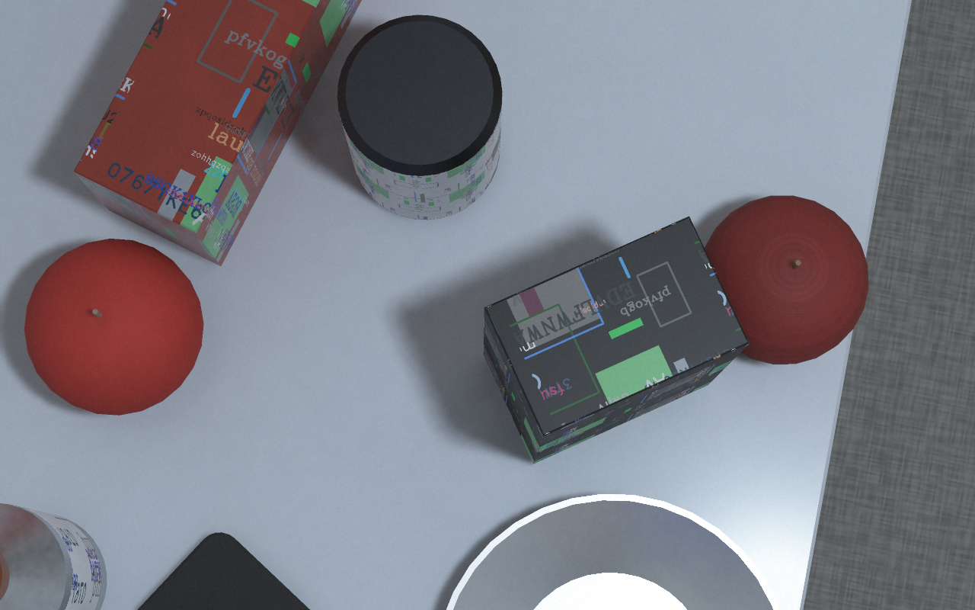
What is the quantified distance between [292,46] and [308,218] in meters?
0.110

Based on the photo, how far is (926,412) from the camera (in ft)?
5.453

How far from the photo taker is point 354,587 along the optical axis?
0.982 m

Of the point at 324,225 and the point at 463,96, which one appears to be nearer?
the point at 463,96

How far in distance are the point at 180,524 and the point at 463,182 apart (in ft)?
0.714

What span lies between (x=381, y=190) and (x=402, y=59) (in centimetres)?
7.9

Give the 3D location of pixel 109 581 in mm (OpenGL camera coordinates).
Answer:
(-183, -133, -982)

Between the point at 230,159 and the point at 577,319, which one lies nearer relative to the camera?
the point at 577,319

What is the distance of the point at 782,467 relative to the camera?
992 mm

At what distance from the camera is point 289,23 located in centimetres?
93.1

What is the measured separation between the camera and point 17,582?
864mm

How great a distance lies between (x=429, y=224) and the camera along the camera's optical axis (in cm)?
100.9

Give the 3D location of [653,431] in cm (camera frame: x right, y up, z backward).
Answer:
(8.1, -6.2, -99.4)

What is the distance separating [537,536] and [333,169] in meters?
0.209

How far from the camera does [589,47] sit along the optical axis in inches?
40.29

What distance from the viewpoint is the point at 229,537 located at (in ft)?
3.209

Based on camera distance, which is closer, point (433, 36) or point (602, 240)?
point (433, 36)
